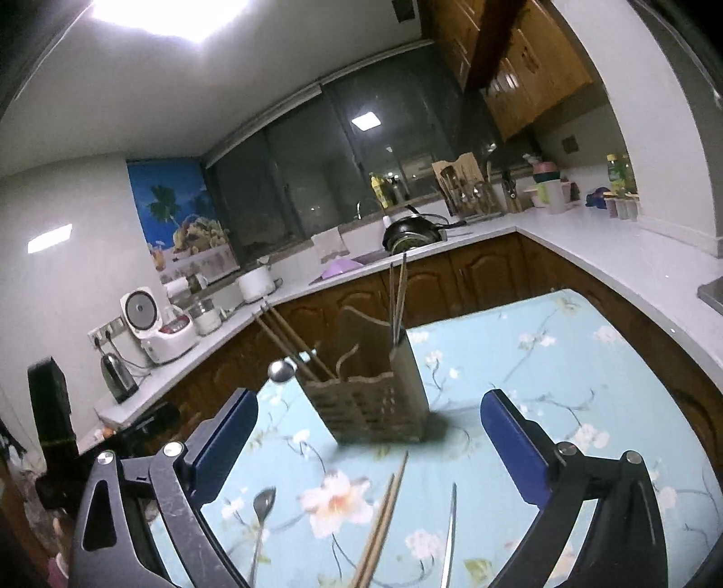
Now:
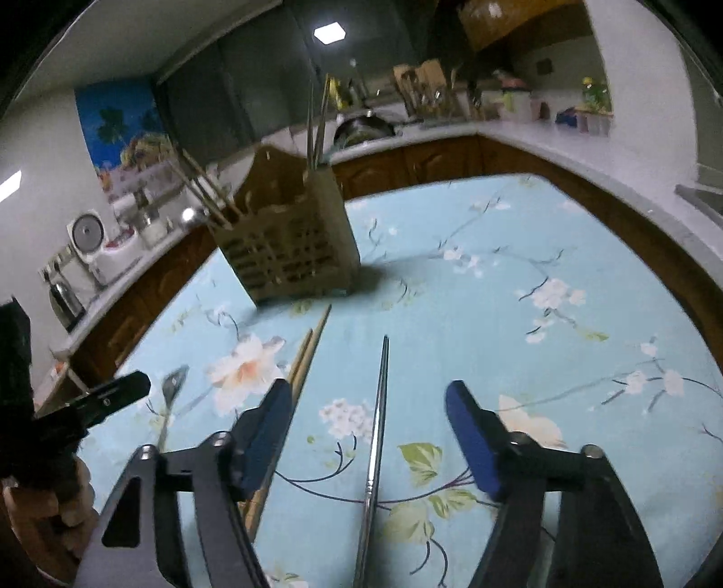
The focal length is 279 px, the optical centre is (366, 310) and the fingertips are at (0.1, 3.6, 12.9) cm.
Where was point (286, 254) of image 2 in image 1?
[370, 411]
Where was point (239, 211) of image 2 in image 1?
[327, 369]
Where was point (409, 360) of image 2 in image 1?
[472, 503]
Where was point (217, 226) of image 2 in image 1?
[305, 380]
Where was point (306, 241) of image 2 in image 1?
[387, 403]
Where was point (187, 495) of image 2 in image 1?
out of view
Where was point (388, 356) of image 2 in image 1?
[456, 500]
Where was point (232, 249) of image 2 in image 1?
[320, 401]
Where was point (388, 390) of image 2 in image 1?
[456, 524]
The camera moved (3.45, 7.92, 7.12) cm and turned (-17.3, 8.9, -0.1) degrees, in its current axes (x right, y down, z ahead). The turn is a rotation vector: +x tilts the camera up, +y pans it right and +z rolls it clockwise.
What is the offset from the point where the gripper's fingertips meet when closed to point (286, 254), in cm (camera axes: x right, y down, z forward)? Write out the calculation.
Match in image 1: (370, 411)
Lens distortion: too large to triangulate
Depth by eye ≈ 27.2 cm
Right of the camera ≈ -8.1 cm
Down from the camera ≈ -5.6 cm
Offset = (right, down, depth) - fingertips = (-8.1, -5.6, 27.2) - (0.1, 3.6, 12.9) = (-8.2, -9.2, 14.3) cm
Would closing now pinch that exact spot? no
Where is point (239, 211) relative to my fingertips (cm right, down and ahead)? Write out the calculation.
Match in image 1: (327, 369)
Lens distortion: too large to triangulate
Depth by eye ≈ 28.5 cm
Right of the camera ≈ -14.7 cm
Down from the camera ≈ -11.5 cm
Offset = (right, down, depth) - fingertips = (-14.7, -11.5, 28.5) - (0.1, 3.6, 12.9) = (-14.8, -15.1, 15.6) cm
Would closing now pinch that exact spot? no
